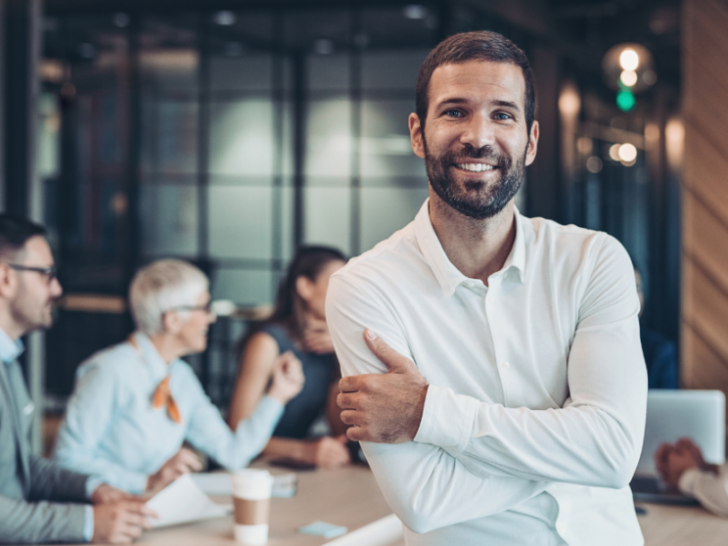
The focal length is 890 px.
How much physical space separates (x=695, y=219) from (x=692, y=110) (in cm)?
53

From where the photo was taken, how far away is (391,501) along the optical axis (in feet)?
4.57

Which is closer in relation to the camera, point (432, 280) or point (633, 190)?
point (432, 280)

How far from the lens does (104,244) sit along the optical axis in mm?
8638

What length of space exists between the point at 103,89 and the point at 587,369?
8.22m

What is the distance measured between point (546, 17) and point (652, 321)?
375 centimetres

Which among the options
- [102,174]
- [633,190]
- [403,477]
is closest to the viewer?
[403,477]

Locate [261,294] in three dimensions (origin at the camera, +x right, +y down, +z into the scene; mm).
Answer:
(-845, 174, 7301)

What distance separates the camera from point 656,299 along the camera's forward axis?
10518mm

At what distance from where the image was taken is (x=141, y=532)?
7.04 ft

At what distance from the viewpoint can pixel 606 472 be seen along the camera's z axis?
1374 millimetres

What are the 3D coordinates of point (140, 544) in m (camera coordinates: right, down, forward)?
(-0.53, 0.65, 2.10)

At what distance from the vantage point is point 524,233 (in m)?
1.51

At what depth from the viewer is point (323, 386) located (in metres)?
3.56

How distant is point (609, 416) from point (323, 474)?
5.50 feet

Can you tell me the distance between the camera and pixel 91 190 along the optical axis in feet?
27.7

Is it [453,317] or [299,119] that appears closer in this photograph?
[453,317]

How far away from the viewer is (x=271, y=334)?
3.45m

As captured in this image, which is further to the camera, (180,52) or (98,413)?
(180,52)

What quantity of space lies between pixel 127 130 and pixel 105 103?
8.17ft

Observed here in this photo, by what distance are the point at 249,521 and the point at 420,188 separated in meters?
5.49

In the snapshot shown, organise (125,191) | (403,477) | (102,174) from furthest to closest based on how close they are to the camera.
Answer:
(102,174)
(125,191)
(403,477)

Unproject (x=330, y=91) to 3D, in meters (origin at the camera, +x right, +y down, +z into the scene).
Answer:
(-0.27, -1.47, 7.15)
